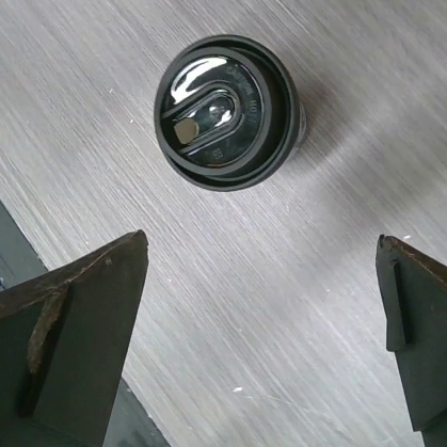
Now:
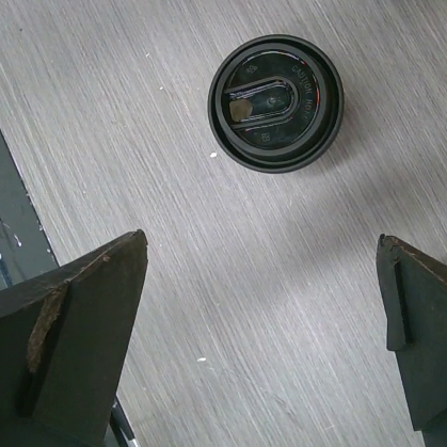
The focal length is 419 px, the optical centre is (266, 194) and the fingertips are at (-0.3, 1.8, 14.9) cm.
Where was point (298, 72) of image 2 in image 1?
[233, 73]
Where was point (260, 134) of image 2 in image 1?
[212, 152]
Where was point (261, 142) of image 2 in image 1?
[215, 160]
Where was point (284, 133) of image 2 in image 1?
[235, 145]
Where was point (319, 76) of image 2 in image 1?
[256, 71]
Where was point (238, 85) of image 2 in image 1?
[175, 106]
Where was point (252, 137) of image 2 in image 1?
[204, 158]
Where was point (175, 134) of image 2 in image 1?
[156, 165]
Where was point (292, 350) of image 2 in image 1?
[327, 364]
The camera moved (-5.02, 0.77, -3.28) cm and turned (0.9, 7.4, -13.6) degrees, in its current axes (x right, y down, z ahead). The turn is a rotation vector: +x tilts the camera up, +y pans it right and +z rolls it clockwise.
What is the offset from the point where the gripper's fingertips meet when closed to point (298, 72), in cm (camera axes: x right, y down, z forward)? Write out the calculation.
In image 1: (233, 73)
Lens distortion: small
Corrected for the turn = (233, 73) rotated by (-0.9, -7.4, 13.6) degrees = (208, 68)
Disparity in x = 208 - 298 = -90 px
Pixels from centre = 208 - 266 = -58 px
Depth = (focal length × move right - pixels from centre × move ahead) / disparity = (419 × (-5.02) - (-58) × (-3.28)) / (-90) = (-2103.38 - 190.24) / (-90) = -2293.62 / (-90) = 25.5 cm
Right of the camera = (x - centre x) × depth / focal length = (298 - 266) × 25.5 / 419 = 1.9 cm
Down from the camera = (y - centre y) × depth / focal length = (72 - 194) × 25.5 / 419 = -7.4 cm
From the fingertips = (right, down, depth) - fingertips = (1.9, -7.4, 25.5) - (-0.3, 1.8, 14.9) = (2.2, -9.2, 10.6) cm
Between the fingers? no
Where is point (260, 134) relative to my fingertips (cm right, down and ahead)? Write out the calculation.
In image 1: (212, 152)
Lens distortion: small
Corrected for the turn = (212, 152) rotated by (-0.9, -7.4, 13.6) degrees = (167, 139)
Disparity in x = 167 - 260 = -93 px
Pixels from centre = 167 - 266 = -99 px
Depth = (focal length × move right - pixels from centre × move ahead) / disparity = (419 × (-5.02) - (-99) × (-3.28)) / (-93) = (-2103.38 - 324.72) / (-93) = -2428.1 / (-93) = 26.1 cm
Right of the camera = (x - centre x) × depth / focal length = (260 - 266) × 26.1 / 419 = -0.4 cm
Down from the camera = (y - centre y) × depth / focal length = (134 - 194) × 26.1 / 419 = -3.7 cm
From the fingertips = (right, down, depth) - fingertips = (-0.4, -3.7, 26.1) - (-0.3, 1.8, 14.9) = (-0.1, -5.5, 11.2) cm
Between the fingers? no
